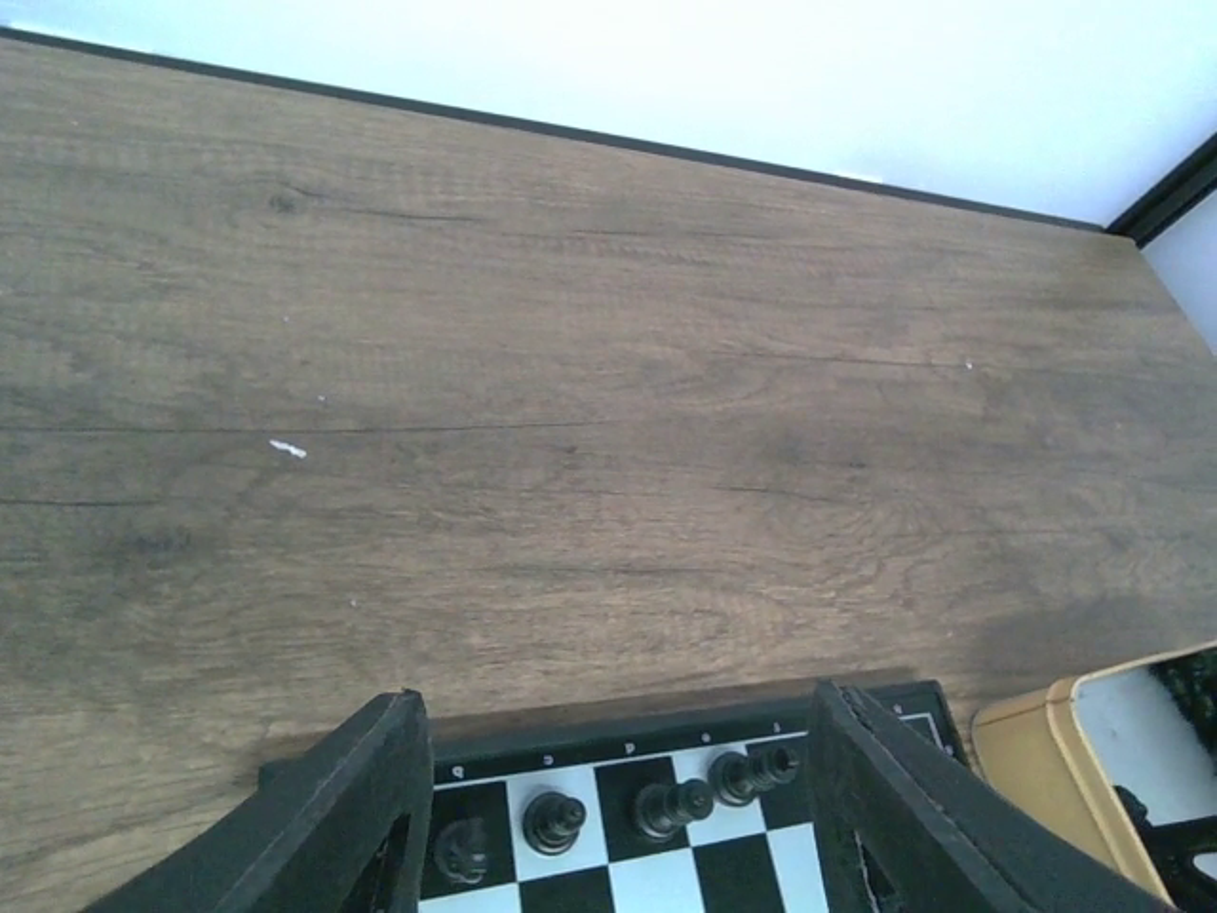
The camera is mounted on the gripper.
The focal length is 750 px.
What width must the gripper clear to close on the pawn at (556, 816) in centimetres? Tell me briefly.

1.8 cm, roughly.

